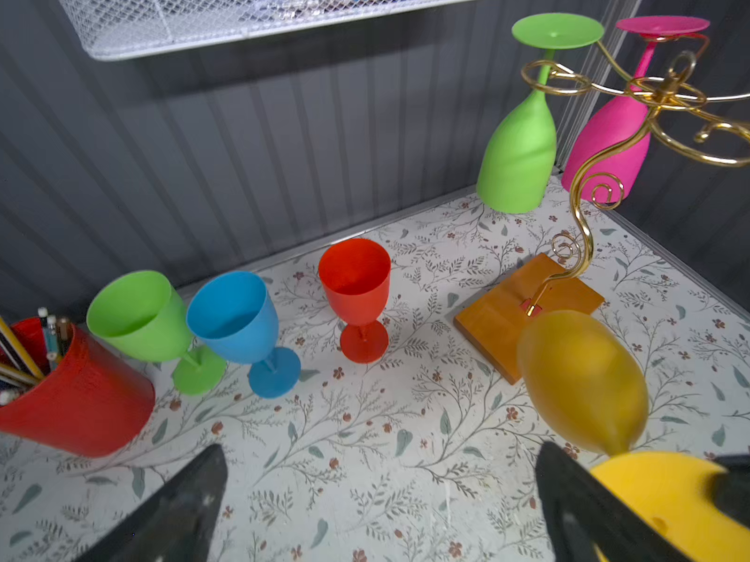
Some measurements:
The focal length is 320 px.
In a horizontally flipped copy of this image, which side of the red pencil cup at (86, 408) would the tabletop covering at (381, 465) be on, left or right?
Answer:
left
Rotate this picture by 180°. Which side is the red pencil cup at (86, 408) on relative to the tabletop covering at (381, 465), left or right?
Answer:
right
